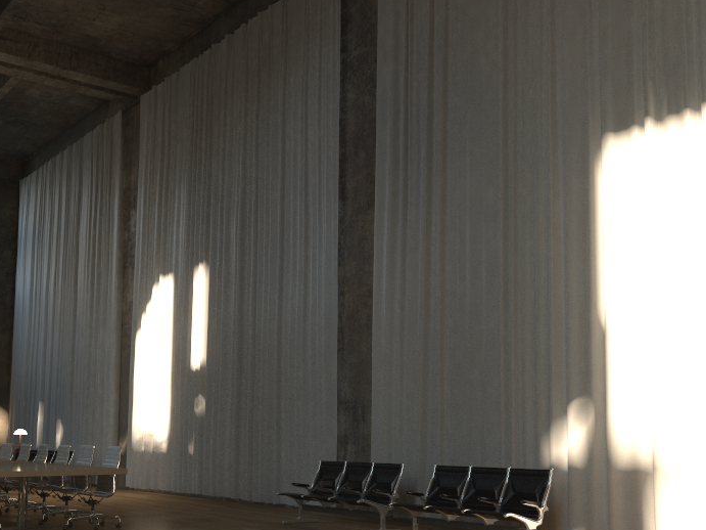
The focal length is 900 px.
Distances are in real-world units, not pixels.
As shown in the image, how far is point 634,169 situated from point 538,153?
1.43m

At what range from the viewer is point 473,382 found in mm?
10985

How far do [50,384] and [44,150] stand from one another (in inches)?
277

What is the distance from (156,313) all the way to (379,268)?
759 cm

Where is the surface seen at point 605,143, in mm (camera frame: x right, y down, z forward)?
(2747, -1316, 9738)

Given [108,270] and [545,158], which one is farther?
[108,270]

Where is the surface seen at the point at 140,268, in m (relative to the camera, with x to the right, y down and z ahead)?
(-4.55, 0.10, 19.76)

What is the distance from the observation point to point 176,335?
18.1m

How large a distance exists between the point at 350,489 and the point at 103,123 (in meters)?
14.6

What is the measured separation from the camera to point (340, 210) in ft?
46.4

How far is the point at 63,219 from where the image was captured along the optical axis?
24.2 metres

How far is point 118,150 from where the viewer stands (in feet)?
70.8

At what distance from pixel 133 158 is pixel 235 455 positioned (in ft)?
28.3

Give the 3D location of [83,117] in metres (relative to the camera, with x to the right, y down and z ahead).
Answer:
(-6.95, -3.78, 24.24)

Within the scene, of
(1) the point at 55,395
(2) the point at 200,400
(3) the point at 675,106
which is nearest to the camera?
(3) the point at 675,106

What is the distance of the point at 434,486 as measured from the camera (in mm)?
10143

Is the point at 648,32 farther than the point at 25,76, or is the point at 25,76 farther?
the point at 25,76

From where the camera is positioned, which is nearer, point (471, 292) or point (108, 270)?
point (471, 292)

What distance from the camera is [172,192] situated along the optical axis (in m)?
18.9

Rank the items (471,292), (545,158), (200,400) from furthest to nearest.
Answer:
1. (200,400)
2. (471,292)
3. (545,158)

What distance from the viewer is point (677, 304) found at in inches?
345

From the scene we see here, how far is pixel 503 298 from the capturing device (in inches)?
421

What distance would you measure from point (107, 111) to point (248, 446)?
1111cm
